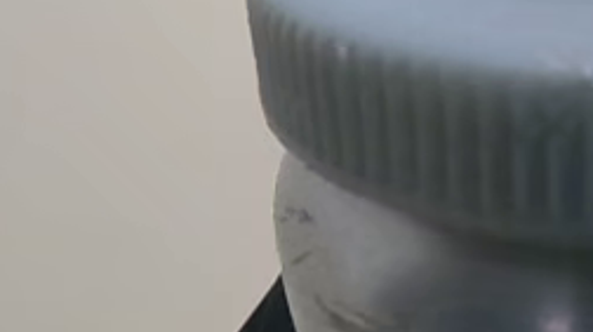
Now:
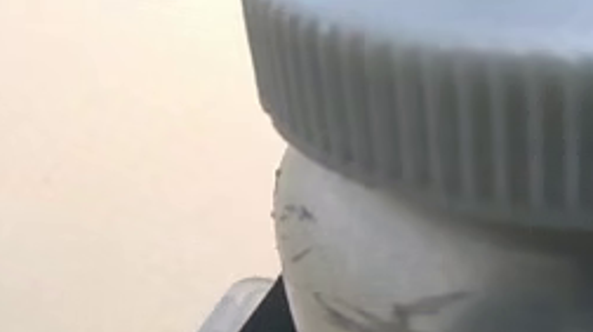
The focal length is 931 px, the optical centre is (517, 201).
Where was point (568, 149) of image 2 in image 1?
moved
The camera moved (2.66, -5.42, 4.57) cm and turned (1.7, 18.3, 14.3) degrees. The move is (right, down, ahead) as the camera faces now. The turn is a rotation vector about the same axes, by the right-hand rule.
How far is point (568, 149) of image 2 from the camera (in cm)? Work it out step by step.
Same point in image 1: it moved, so can't triangulate
Depth ≈ 5.7 cm
